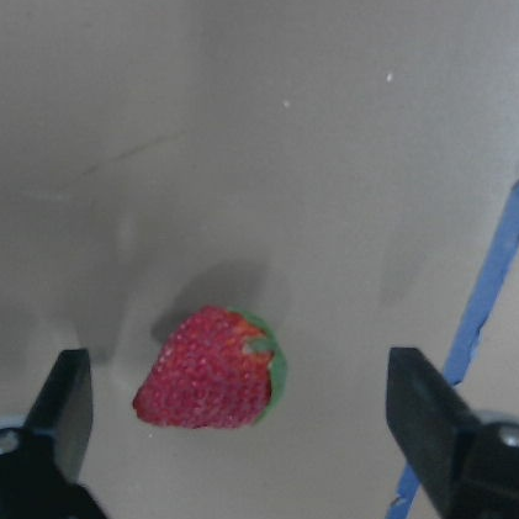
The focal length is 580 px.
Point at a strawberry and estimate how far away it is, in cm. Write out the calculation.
Location: (218, 372)
Edges: (155, 362), (285, 374)
Size in pixels = √((285 - 155)² + (374 - 362)²) = 131 px
Physical size ≈ 3.2 cm
Distance = focal length × physical size / size in pixels = 580 × 3.2 / 131 = 14.2 cm
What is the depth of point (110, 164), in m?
0.130
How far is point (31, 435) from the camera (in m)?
0.109
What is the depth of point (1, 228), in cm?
13.2
